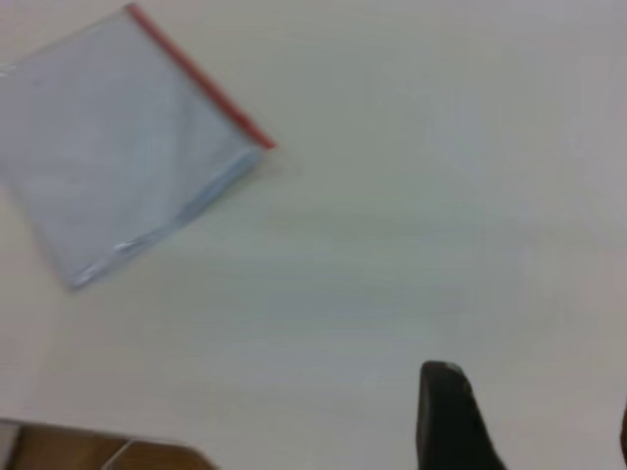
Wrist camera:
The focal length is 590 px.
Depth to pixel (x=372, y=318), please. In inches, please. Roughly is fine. About 20 in
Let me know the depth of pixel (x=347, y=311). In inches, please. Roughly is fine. About 20 in
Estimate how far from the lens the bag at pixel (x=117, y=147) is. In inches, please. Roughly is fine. About 24 in
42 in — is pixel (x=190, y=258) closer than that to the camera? Yes
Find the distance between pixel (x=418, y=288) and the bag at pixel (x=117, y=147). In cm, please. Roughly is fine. About 34 cm
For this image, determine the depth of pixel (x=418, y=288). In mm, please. About 512 mm
